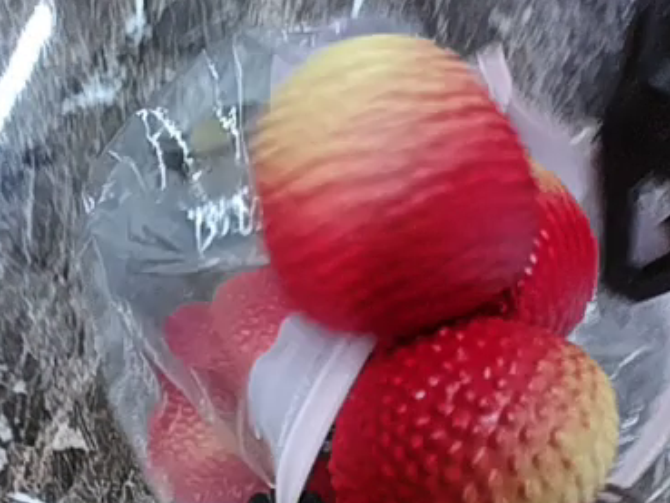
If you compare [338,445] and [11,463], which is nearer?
[338,445]

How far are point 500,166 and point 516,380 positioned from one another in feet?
0.104

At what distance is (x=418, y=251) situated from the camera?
0.291ft

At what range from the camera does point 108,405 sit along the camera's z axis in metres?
0.249

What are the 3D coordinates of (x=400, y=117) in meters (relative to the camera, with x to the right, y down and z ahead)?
(0.010, -0.020, 0.089)

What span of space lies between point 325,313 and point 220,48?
0.749 feet

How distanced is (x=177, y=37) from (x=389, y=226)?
236 millimetres

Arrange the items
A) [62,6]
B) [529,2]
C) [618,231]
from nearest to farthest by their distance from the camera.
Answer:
[618,231] → [62,6] → [529,2]

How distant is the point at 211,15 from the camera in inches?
11.50

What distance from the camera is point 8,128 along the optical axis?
249 millimetres

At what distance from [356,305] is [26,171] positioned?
0.701 feet

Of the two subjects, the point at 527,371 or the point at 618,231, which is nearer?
the point at 527,371

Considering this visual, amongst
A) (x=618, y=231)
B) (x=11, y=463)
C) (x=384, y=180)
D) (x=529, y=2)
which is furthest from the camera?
(x=529, y=2)

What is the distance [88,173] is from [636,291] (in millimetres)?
224

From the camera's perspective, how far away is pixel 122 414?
250mm

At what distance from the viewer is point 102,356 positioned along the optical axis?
25.2cm

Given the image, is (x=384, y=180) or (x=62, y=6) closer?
(x=384, y=180)

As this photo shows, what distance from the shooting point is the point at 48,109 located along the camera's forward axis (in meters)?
0.257

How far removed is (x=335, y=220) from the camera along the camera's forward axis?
8.9cm

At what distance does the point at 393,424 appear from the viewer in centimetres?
8.8

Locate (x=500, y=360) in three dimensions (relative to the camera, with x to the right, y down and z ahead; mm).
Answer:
(24, 16, 89)

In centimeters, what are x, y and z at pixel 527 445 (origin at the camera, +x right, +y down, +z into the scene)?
(2.7, 2.8, 8.3)

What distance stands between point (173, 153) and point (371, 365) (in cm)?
19.1
